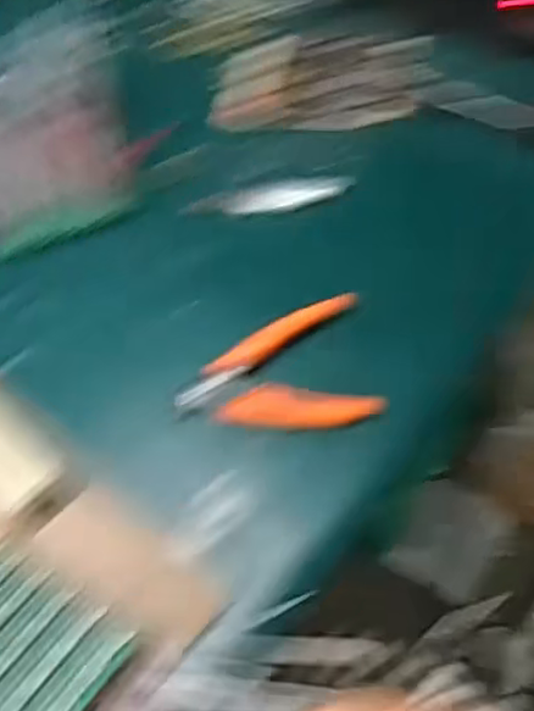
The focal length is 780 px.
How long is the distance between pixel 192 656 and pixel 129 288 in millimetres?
296

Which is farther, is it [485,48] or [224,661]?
[485,48]

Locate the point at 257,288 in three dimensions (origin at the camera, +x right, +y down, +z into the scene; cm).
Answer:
(-0.8, -5.9, 68.4)

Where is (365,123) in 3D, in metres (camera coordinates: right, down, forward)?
(0.085, -0.201, 0.667)

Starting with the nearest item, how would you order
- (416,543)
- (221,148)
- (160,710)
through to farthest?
(160,710) → (221,148) → (416,543)

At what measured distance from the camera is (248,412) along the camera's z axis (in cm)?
48.8

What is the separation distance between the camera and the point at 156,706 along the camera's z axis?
40.8cm

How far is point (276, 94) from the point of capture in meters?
0.688

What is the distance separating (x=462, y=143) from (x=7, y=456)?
1.499 ft

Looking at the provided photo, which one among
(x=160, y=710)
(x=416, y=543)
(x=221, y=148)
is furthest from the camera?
(x=416, y=543)

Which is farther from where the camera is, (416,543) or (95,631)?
(416,543)

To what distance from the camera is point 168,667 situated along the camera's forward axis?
415 mm

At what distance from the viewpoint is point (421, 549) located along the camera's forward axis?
106.6 centimetres

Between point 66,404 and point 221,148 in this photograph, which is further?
point 221,148

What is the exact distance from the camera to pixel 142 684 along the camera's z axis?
407 mm

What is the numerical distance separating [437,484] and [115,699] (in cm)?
74.1

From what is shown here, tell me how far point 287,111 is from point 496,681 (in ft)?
2.421

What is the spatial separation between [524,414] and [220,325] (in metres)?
0.581

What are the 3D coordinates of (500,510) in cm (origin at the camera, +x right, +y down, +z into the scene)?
(32.4, 21.4, 108.0)

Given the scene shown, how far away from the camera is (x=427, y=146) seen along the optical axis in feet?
2.240

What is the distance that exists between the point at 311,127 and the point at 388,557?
620 mm

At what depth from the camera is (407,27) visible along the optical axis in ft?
2.338

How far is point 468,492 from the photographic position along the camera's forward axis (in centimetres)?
107.9
